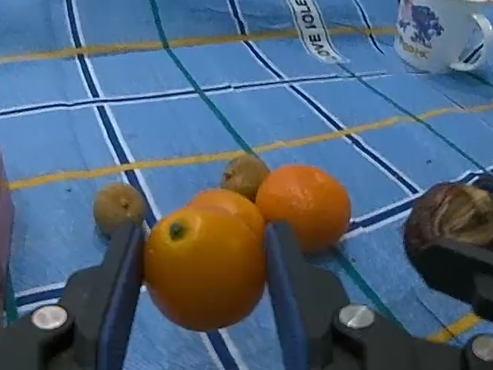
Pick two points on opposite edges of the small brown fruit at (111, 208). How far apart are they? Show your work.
Real span ≈ 2.5 cm
Opposite edges: (93, 217), (141, 195)
Span in pixels = √((141 - 93)² + (217 - 195)²) = 53 px
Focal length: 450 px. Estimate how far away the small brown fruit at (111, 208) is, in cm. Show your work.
Depth = focal length × real span / span in pixels = 450 × 2.5 / 53 = 21.2 cm
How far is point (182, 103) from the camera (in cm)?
31.7
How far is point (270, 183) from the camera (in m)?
0.208
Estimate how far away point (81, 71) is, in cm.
34.5
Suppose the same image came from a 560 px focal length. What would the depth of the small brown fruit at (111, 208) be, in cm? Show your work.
Depth = focal length × real span / span in pixels = 560 × 2.5 / 53 = 26.4 cm
